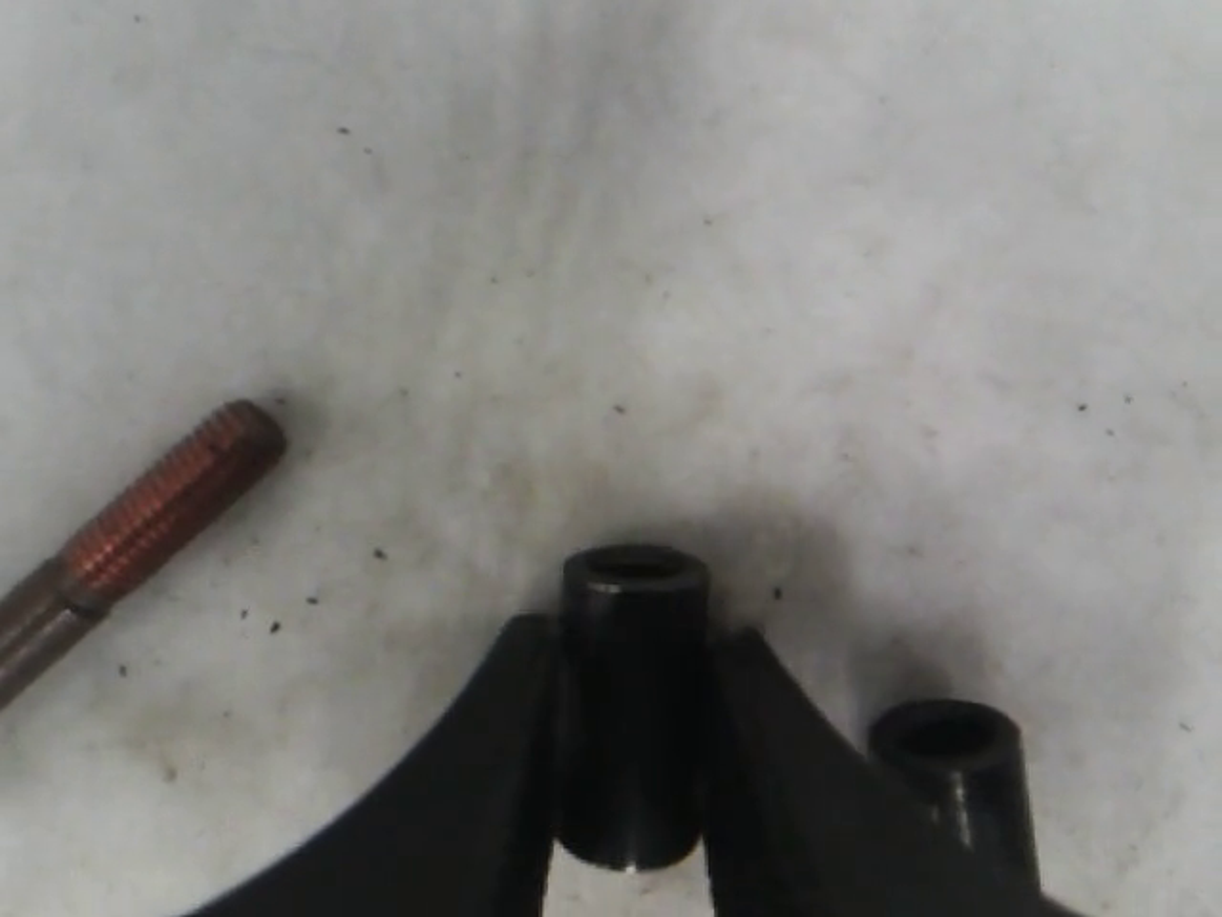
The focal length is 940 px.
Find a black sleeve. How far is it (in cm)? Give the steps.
Position in the image: (634, 736)
Opposite edges: (633, 545), (633, 870)
Size in the image = 870 - 545 = 325 px
Actual size ~ 3.6 cm
Distance from the camera = focal length * actual size / size in the image = 940 * 3.6 / 325 = 10.4 cm
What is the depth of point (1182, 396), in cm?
12.2
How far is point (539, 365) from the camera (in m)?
0.118
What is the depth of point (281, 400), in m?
0.118
